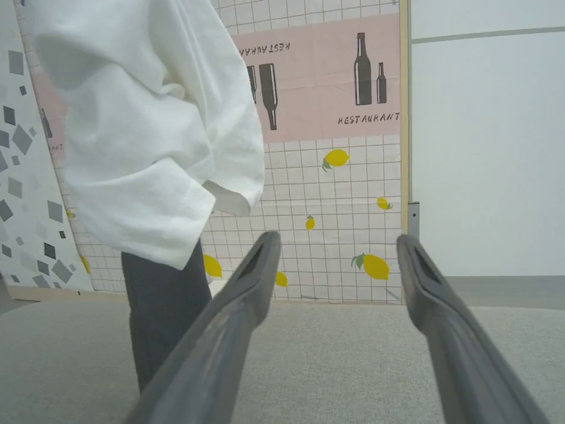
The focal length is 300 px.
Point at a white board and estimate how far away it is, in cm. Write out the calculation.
Pixel: (562, 115)
Endpoints: (559, 33), (561, 274)
Span in pixels = √((561 - 559)² + (274 - 33)²) = 241 px
True span ≈ 83.6 cm
Distance = focal length × true span / span in pixels = 300 × 83.6 / 241 = 104.1 cm
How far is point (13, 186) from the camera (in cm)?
119.0
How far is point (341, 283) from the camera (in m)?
1.031
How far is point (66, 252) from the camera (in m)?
1.234
